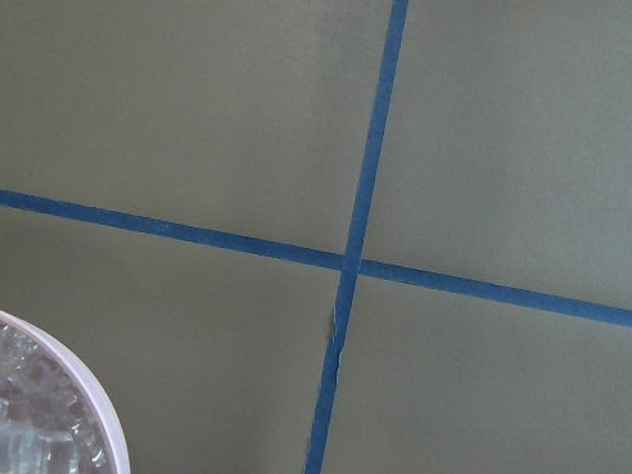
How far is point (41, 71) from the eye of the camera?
15.03 inches

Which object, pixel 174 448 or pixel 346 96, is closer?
pixel 174 448

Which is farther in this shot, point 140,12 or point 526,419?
point 140,12

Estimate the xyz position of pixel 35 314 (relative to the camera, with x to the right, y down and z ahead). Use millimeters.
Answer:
(-174, 48, 364)

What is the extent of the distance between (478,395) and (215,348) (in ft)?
0.529

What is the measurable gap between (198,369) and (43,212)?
0.140 m

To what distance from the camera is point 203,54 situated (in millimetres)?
384

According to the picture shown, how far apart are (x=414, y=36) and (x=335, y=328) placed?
0.640 feet

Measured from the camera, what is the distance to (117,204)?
0.373 metres

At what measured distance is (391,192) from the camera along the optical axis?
376 millimetres

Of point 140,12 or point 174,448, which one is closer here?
point 174,448

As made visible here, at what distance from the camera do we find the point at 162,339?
36.3 centimetres

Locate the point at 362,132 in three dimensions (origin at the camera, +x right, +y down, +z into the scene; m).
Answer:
(0.030, -0.067, 0.380)

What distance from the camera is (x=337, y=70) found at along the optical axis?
0.384 meters

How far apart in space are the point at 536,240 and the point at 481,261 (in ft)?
0.120

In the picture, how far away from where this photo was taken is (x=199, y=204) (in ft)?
1.224

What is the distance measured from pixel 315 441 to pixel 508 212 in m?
0.183

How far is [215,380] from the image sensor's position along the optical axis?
0.361 metres

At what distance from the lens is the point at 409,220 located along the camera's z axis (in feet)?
1.226

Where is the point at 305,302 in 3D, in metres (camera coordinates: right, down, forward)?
(-0.007, 0.040, 0.367)

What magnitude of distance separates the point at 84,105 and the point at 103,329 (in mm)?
145
